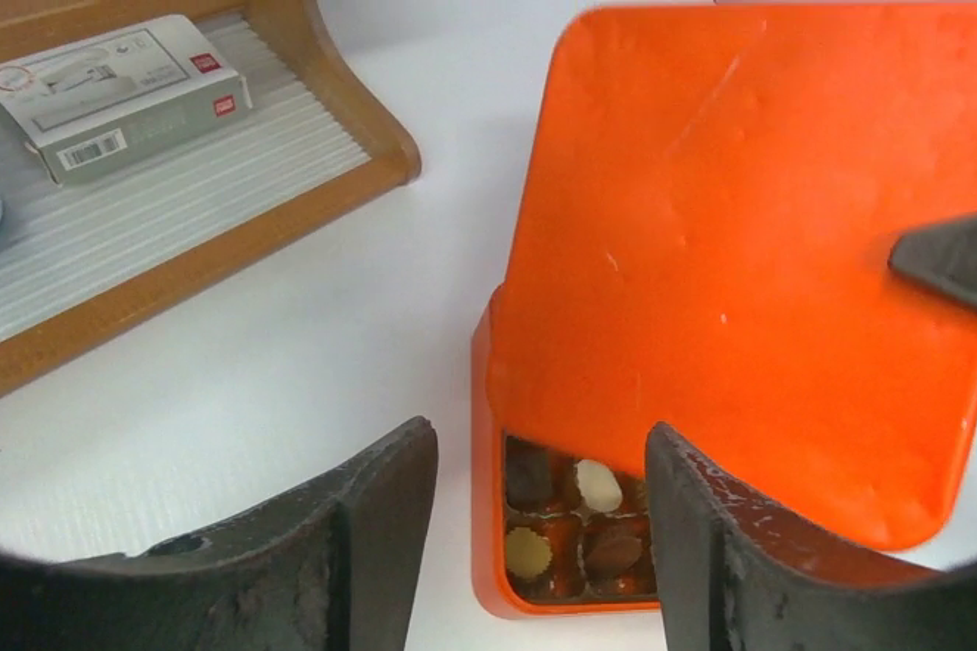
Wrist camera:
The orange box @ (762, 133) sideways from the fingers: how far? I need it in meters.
Best guess: 0.077 m to the right.

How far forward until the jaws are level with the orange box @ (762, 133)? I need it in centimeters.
It's 12.7 cm.

